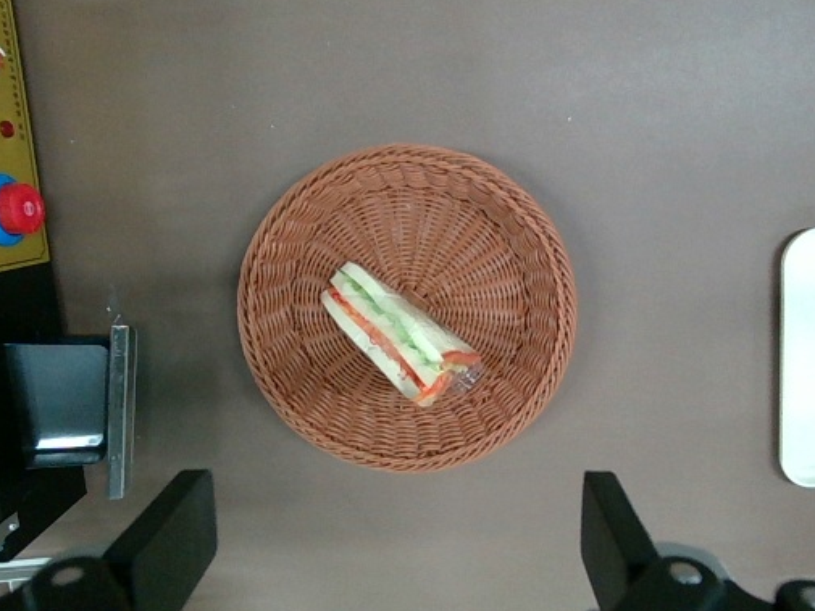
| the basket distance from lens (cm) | 56.5 |
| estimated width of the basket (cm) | 29.2 |
